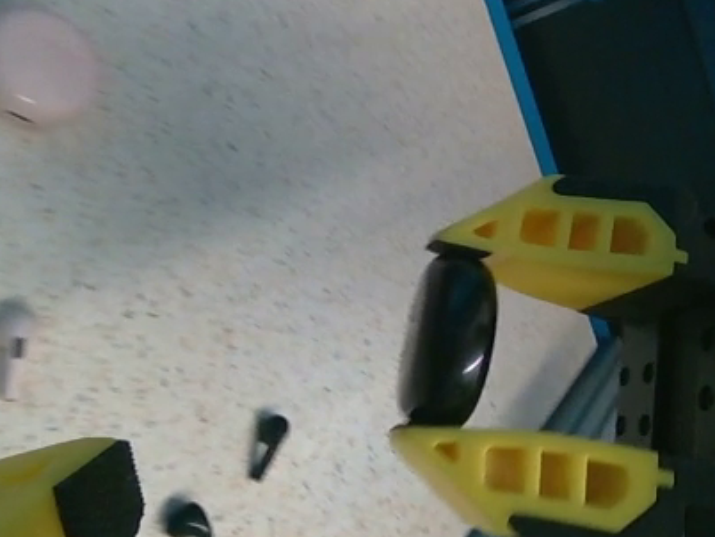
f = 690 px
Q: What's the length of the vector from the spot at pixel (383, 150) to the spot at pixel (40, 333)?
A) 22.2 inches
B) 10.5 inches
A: B) 10.5 inches
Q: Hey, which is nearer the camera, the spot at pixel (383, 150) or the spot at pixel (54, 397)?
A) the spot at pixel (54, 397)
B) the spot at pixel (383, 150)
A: A) the spot at pixel (54, 397)
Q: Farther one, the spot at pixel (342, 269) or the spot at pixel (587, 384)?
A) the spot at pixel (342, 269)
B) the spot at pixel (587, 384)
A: B) the spot at pixel (587, 384)
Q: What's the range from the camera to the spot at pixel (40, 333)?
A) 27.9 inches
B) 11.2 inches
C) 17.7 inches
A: B) 11.2 inches
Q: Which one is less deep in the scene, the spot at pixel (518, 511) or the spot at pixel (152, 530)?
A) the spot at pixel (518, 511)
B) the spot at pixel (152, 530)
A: A) the spot at pixel (518, 511)
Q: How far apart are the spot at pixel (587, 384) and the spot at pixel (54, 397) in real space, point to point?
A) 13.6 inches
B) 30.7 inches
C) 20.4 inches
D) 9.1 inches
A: C) 20.4 inches
